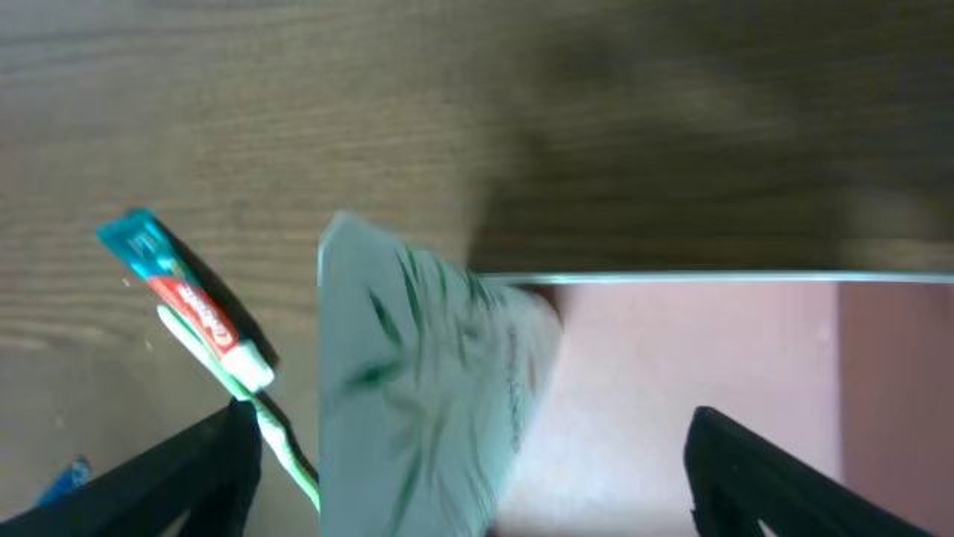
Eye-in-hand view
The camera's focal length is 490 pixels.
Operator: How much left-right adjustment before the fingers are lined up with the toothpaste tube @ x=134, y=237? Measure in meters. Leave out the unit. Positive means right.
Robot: -0.218
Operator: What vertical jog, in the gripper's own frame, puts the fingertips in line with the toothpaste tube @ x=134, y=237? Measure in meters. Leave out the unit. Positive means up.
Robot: -0.040
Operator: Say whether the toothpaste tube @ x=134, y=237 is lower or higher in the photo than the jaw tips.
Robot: higher
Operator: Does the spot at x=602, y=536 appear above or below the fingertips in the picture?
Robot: below
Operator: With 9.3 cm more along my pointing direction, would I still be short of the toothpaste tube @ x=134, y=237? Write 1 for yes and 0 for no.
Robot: 1
